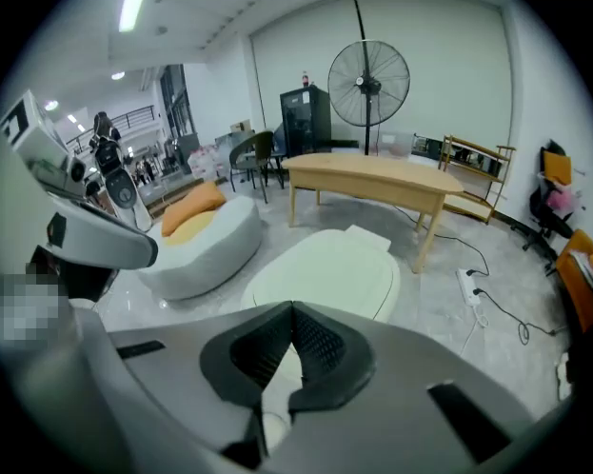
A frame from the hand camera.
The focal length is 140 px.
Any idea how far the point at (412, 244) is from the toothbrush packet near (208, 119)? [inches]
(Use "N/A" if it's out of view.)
N/A
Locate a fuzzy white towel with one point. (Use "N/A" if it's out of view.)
N/A
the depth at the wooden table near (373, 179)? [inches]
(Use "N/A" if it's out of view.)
21.2
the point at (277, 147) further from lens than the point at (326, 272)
Yes.
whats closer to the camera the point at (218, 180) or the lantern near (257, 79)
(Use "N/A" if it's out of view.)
N/A
